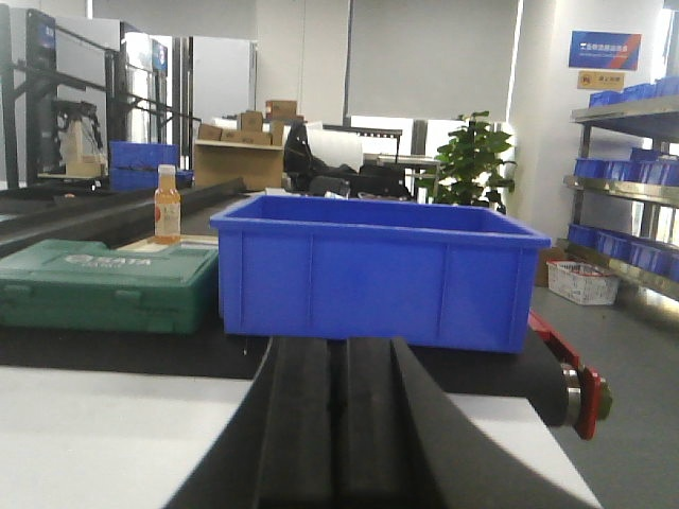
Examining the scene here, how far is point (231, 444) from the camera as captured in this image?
83mm

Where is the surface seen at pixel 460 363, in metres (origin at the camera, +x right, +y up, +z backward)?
(0.173, -0.182, -0.751)

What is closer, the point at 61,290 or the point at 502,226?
the point at 61,290

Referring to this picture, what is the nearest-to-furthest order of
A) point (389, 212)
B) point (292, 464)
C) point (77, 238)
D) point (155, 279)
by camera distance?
point (292, 464) → point (155, 279) → point (389, 212) → point (77, 238)

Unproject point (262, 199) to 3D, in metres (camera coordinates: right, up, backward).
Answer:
(-0.152, 0.071, -1.046)

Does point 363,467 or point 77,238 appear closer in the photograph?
point 363,467

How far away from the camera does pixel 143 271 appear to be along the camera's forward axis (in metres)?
0.82

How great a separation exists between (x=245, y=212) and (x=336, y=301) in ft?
0.82

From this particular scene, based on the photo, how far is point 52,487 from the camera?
19.28 inches

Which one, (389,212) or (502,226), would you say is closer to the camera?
(502,226)

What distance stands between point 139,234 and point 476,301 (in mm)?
1016

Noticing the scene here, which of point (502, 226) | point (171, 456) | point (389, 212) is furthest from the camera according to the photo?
point (389, 212)

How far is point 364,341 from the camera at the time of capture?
4.55 inches

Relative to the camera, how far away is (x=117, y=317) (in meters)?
0.76

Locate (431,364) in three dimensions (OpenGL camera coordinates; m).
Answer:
(0.130, -0.183, -0.748)

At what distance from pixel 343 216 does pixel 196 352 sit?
1.406 ft

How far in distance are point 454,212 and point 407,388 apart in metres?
0.98

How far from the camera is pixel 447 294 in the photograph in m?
0.74

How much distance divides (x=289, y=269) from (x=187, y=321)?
0.549ft

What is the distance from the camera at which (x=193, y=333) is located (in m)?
0.78

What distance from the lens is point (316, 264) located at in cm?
74.7

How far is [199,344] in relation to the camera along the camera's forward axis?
760 mm
